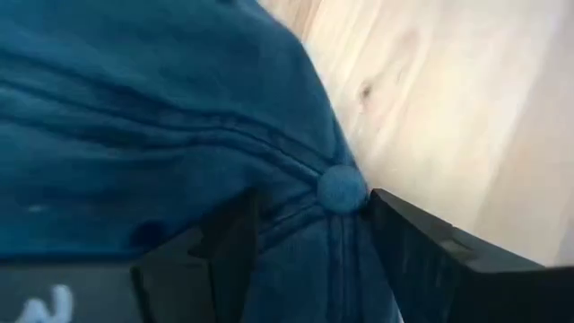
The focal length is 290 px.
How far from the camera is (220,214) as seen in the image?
8.2cm

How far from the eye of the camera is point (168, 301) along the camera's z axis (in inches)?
1.76

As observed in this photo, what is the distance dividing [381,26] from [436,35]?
2.2 centimetres

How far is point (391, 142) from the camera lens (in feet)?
0.380

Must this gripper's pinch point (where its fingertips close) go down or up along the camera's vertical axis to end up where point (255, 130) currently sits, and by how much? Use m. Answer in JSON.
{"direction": "up", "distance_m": 0.030}

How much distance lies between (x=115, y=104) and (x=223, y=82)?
1.46 inches

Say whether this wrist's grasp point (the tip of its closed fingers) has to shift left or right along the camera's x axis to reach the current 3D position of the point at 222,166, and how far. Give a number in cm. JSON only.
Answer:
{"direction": "left", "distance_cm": 3.3}

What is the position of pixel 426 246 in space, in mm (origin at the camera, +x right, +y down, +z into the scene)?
(34, 20, 70)

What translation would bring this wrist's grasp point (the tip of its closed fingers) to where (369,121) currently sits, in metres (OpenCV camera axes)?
(0.022, -0.034, 0.005)

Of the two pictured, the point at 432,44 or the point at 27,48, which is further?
the point at 432,44

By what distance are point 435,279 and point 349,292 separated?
46 millimetres

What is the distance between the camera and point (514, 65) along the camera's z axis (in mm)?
116

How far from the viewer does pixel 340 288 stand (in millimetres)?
106

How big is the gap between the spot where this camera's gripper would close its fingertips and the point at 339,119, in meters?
0.036

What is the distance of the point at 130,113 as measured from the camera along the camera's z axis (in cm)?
10.0

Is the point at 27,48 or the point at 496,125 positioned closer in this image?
the point at 27,48

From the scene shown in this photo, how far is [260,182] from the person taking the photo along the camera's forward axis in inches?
4.15

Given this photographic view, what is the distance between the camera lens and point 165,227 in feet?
0.339

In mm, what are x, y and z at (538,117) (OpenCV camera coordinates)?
(104, -18, 119)

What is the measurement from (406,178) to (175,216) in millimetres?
90

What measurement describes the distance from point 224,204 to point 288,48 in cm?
6.1

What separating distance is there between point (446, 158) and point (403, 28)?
5.4cm

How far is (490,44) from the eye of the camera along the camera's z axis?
0.115m

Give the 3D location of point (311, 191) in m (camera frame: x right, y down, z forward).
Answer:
(0.009, 0.011, 0.108)
